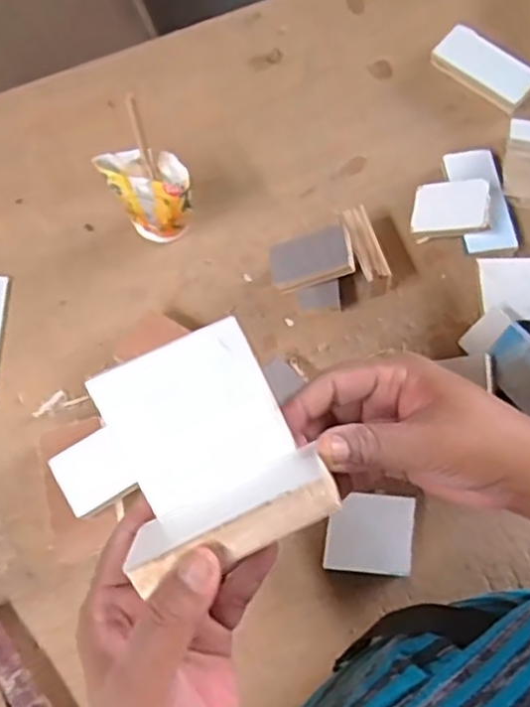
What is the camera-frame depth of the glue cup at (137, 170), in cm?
48.5
